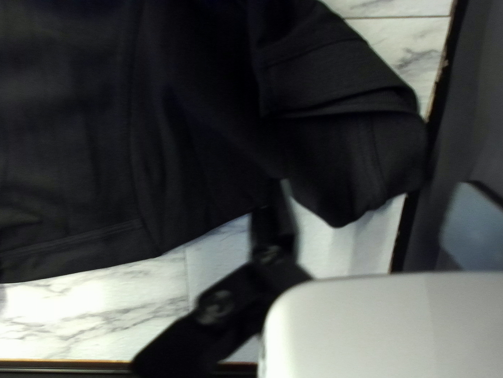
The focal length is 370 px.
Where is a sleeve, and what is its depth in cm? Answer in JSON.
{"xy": [337, 101], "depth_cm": 21.1}
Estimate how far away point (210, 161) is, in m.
0.240
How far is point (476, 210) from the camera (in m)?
0.132
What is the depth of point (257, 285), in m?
0.102
